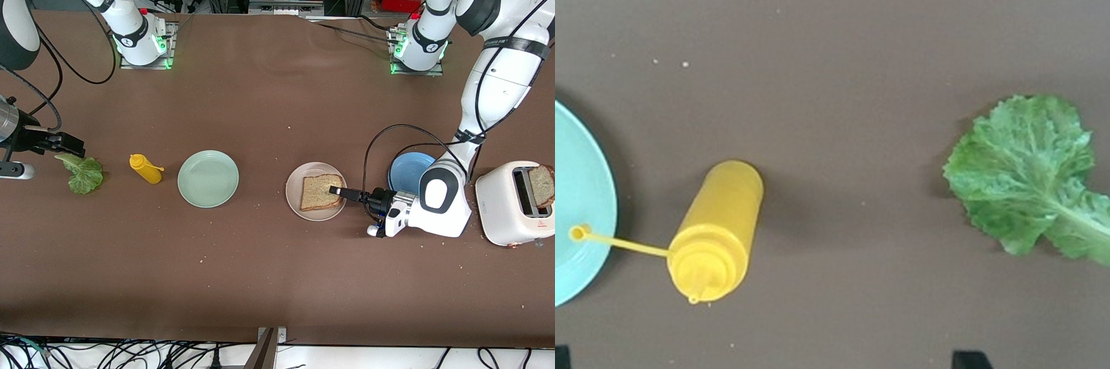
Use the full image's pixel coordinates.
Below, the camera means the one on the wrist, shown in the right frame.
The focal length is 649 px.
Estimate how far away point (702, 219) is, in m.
0.39
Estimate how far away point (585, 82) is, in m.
0.50
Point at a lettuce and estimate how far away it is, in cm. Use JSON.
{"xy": [1032, 176], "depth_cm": 48.9}
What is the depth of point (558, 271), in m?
0.53
